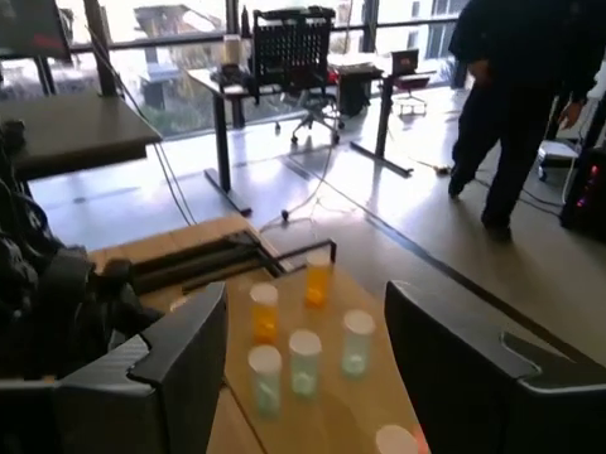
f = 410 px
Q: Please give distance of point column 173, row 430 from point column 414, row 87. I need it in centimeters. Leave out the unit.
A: 511.9
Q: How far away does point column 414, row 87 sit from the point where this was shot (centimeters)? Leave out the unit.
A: 474.6
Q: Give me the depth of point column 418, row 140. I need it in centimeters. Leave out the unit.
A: 379.7
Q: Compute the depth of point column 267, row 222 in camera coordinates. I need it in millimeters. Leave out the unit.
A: 2556
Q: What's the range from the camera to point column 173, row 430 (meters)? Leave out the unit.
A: 0.062
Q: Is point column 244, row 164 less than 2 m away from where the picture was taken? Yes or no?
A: No.
